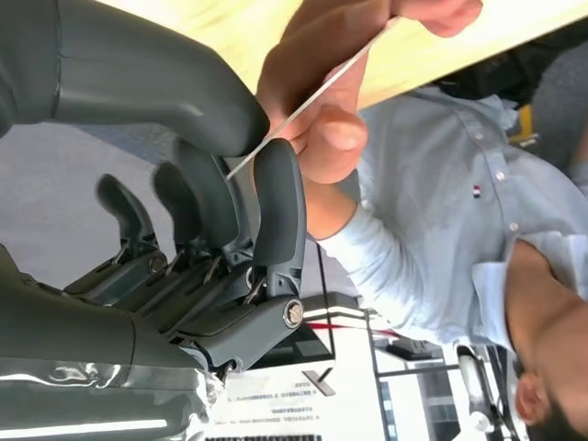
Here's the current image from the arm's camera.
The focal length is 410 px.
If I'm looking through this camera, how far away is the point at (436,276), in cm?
~60.1 centimetres
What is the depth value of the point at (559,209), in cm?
~59.3 centimetres
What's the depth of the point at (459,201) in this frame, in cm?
~61.3 centimetres
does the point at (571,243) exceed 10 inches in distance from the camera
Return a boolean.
true
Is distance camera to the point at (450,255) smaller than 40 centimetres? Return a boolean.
false
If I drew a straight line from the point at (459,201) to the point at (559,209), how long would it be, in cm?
~13.6 centimetres
